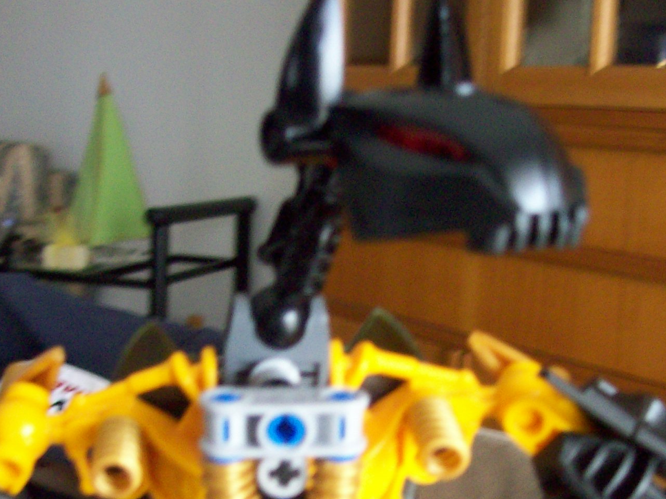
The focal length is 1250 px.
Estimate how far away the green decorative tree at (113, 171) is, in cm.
255.7
